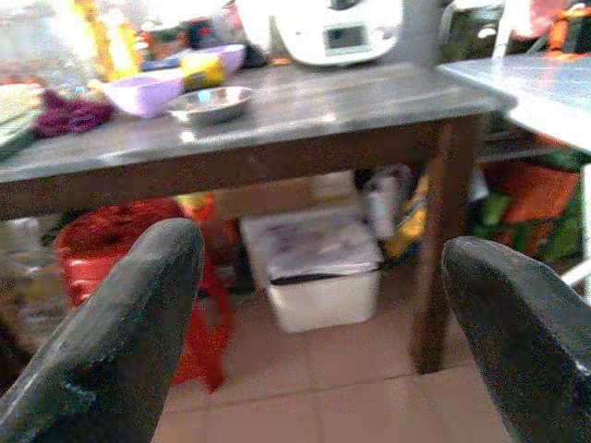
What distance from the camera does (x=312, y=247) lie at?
3.445ft

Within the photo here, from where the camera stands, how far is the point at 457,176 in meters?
0.654

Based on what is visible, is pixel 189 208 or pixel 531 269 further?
pixel 189 208

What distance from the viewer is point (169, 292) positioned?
7.7 cm

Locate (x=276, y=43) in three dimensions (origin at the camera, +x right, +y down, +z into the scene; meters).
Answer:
(-0.065, -0.508, 1.077)

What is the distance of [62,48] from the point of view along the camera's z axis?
1.011 m

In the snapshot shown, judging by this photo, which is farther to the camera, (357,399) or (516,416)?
(357,399)

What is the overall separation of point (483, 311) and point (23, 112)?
0.915 meters

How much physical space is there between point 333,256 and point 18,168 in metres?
0.712

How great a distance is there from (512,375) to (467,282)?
23 millimetres

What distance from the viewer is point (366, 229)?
1.092 m

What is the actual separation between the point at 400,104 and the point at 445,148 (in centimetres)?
10.6

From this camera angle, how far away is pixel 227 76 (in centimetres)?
96.7

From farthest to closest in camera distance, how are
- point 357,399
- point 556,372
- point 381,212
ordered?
point 381,212
point 357,399
point 556,372

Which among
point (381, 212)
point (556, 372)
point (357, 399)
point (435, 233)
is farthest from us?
point (381, 212)

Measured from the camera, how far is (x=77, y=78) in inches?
40.33

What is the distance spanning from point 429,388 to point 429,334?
154 millimetres

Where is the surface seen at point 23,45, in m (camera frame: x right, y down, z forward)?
(-0.740, -0.468, 1.001)

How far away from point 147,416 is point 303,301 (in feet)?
3.295

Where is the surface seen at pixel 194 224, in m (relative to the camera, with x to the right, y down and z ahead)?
(-0.027, 0.001, 0.098)

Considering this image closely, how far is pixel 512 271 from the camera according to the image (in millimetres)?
77

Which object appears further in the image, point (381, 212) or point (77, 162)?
point (381, 212)

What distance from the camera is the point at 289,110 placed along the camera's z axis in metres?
0.636
